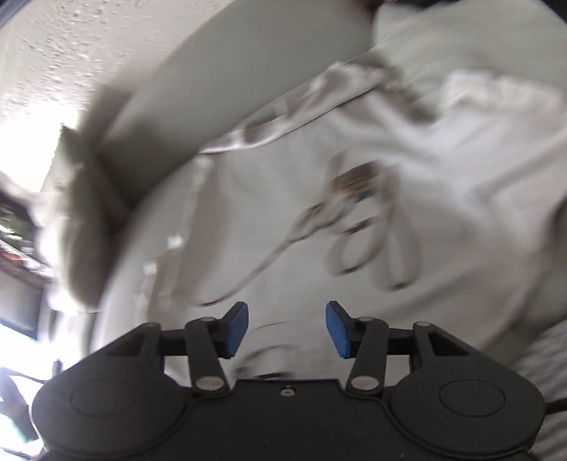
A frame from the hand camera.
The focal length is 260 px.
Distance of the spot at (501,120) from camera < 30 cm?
Yes
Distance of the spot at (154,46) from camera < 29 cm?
No
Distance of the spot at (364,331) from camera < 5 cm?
No
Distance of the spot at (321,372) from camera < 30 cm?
Yes
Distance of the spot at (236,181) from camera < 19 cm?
No
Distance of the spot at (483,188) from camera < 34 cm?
Yes
